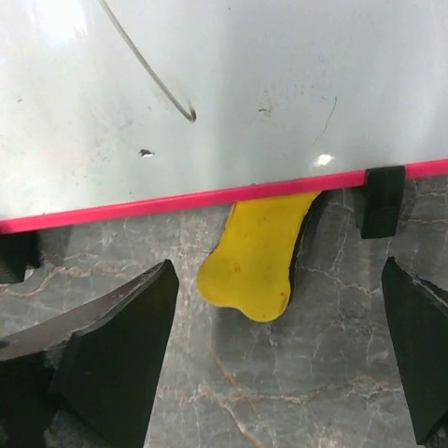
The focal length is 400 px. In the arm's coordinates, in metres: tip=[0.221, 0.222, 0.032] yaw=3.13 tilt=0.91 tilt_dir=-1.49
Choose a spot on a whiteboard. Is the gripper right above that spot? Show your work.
Whiteboard: at (333, 86)
Where the gripper would land: (281, 269)
Gap right in the picture ≈ 0.020 m
Gap up in the picture ≈ 0.058 m
Picture right, in the arm's axes = (cos(yaw), sin(yaw)) = (cos(3.13), sin(3.13)) = (-1.000, 0.012)
Picture up, in the arm's axes = (-sin(yaw), cos(yaw)) = (-0.012, -1.000)
Move = gap right × picture right + gap up × picture up = 0.020 × (-1.000, 0.012) + 0.058 × (-0.012, -1.000) = (-0.021, -0.058) m
Goal = tip + move = (0.221, 0.222) + (-0.021, -0.058) = (0.200, 0.164) m
Length of the move = √((-0.021)² + (-0.058)²) = 0.062 m
Lined up (within 0.02 m)? 0.062 ≥ 0.02, so no
